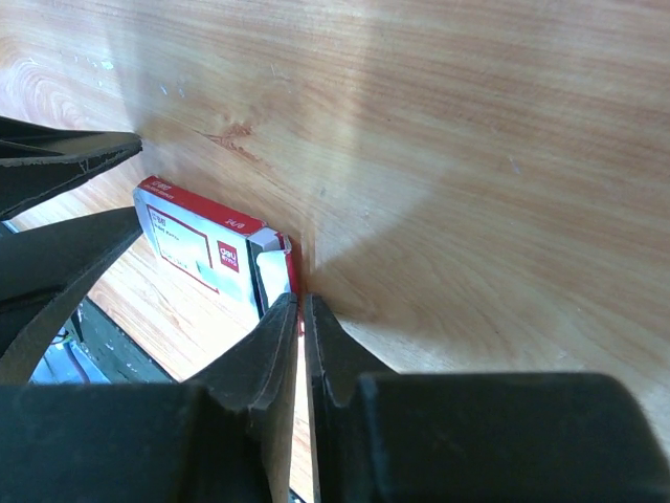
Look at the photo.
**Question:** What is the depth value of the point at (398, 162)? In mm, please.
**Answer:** 104

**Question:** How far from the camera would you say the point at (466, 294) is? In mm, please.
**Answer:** 110

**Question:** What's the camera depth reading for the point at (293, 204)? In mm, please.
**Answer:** 135

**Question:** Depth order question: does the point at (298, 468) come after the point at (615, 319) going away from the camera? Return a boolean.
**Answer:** True

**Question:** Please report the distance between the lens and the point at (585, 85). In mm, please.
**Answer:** 74

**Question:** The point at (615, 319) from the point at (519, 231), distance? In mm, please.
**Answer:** 24

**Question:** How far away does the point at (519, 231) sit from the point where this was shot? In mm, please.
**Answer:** 93

